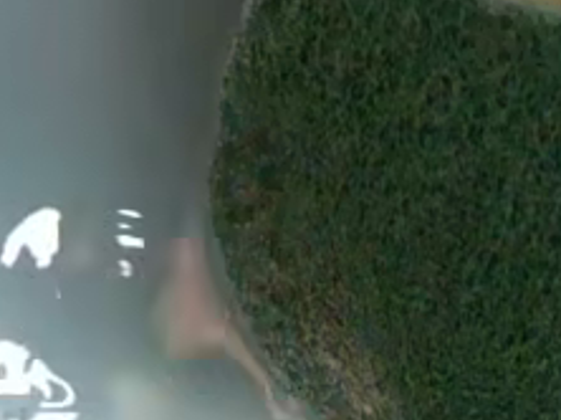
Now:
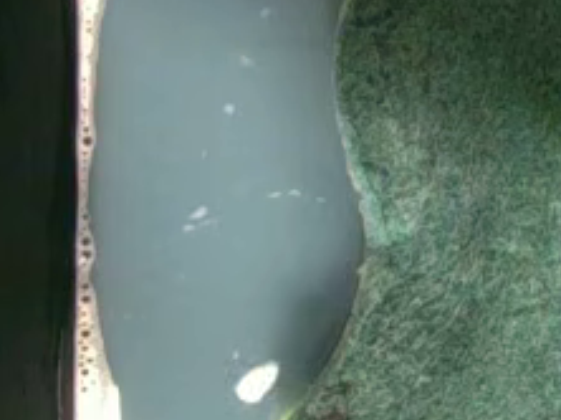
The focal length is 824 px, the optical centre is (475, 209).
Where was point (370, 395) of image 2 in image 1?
out of view
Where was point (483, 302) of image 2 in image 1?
out of view
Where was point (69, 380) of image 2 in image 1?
out of view
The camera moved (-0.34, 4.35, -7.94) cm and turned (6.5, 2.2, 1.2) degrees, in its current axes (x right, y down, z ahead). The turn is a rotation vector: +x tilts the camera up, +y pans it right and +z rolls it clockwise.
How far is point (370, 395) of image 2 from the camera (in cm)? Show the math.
Same point in image 1: out of view, so can't triangulate
Estimated depth: about 15.5 cm
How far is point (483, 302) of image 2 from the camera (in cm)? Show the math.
Same point in image 1: out of view, so can't triangulate
Estimated depth: about 15.4 cm
